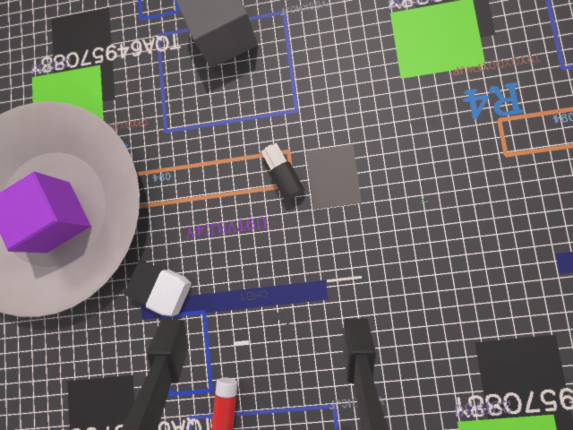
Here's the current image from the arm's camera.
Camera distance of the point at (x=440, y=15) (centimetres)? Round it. I'd estimate 27 cm.
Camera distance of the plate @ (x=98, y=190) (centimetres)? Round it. I'd estimate 28 cm.
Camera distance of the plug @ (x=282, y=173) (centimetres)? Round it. I'd estimate 26 cm.
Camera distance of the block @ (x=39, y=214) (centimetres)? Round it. I'd estimate 24 cm.
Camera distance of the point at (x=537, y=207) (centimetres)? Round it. I'd estimate 25 cm.
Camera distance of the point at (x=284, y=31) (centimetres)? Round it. I'd estimate 28 cm.
